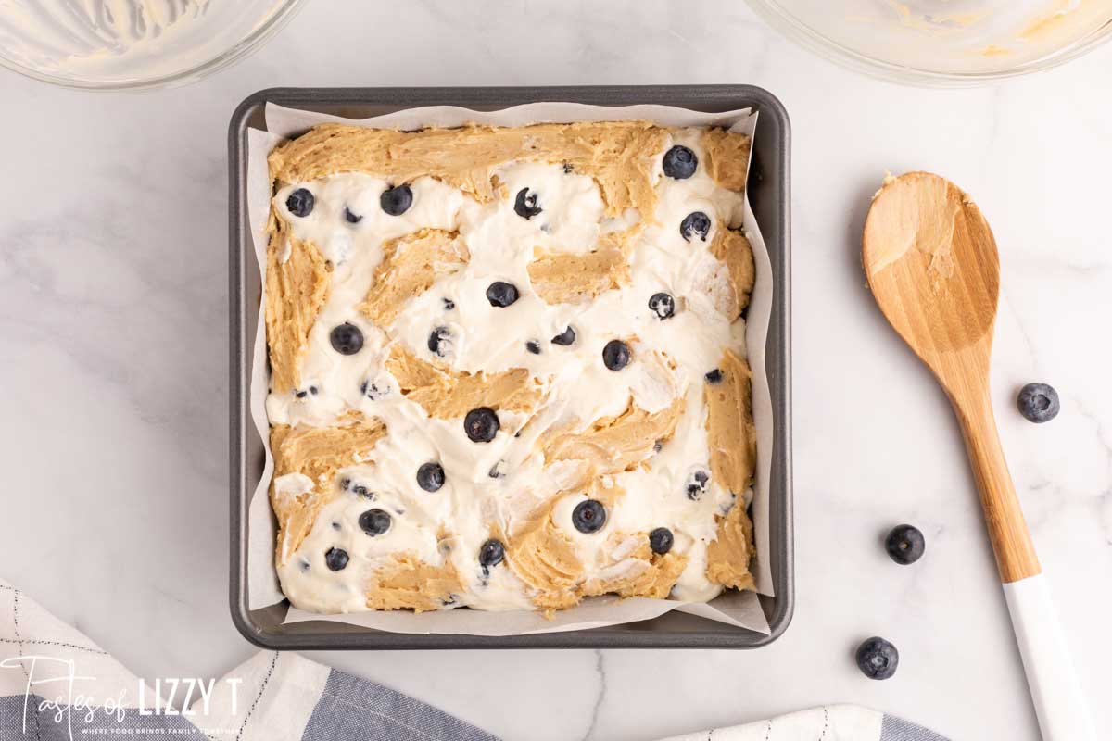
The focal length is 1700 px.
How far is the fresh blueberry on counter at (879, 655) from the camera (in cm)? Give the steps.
Edges: (854, 657), (899, 657)
True size ≈ 2.1 cm
Size in the image = 899 - 854 = 45 px
Distance = focal length × true size / size in the image = 1700 × 2.1 / 45 = 79.3 cm
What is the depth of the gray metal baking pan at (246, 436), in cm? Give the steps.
Edges: (230, 365), (790, 365)
True size ≈ 24.0 cm
Size in the image = 790 - 230 = 560 px
Distance = focal length × true size / size in the image = 1700 × 24.0 / 560 = 72.9 cm
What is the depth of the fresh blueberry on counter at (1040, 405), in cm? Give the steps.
Edges: (1016, 403), (1060, 403)
True size ≈ 2.0 cm
Size in the image = 1060 - 1016 = 44 px
Distance = focal length × true size / size in the image = 1700 × 2.0 / 44 = 77.3 cm
